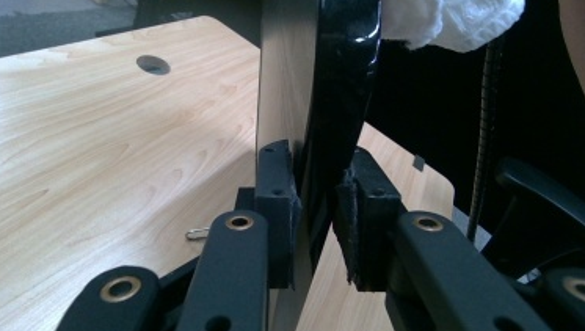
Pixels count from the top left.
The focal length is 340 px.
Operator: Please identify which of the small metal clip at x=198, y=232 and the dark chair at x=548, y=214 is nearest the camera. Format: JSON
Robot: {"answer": "small metal clip"}
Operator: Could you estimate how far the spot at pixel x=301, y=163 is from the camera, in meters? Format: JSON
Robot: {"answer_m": 0.088}
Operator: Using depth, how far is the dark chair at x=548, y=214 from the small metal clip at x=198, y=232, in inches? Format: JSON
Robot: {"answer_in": 18.2}
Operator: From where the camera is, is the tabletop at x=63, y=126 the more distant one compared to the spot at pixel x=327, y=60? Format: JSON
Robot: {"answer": true}
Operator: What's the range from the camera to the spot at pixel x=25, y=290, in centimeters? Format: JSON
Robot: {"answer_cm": 24.3}
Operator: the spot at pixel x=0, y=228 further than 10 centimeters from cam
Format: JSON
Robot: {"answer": true}
